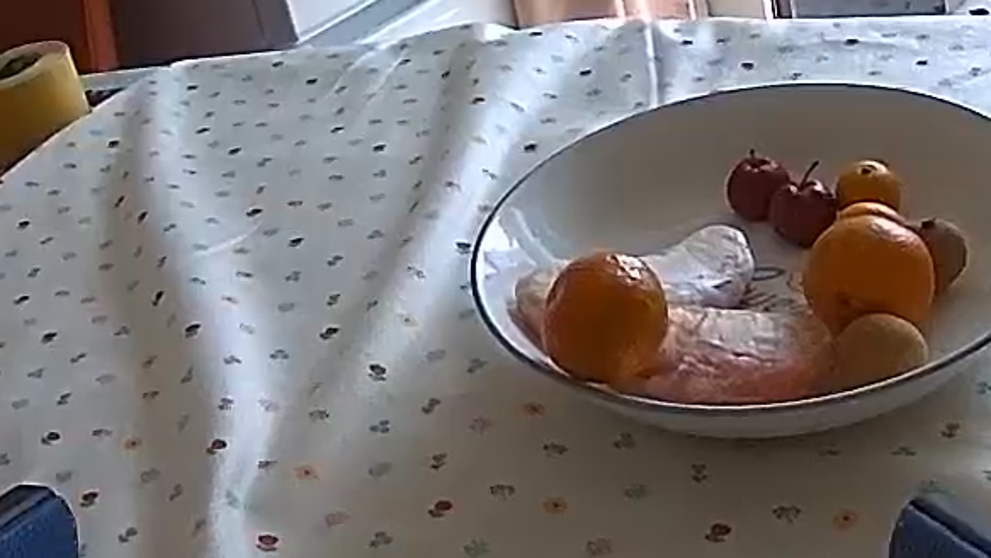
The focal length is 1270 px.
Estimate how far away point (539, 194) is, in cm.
48.1
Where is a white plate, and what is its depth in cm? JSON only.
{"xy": [643, 181], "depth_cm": 49.6}
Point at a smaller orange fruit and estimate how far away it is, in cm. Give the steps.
Pixel: (605, 310)
Opposite edges: (605, 252), (605, 381)
Size in the image = 381 - 252 = 129 px
Physical size ≈ 3.8 cm
Depth = focal length × physical size / size in the image = 1270 × 3.8 / 129 = 37.4 cm
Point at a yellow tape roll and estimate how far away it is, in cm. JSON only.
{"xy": [19, 96], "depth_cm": 72.3}
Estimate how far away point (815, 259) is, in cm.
39.6
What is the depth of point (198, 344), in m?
0.478
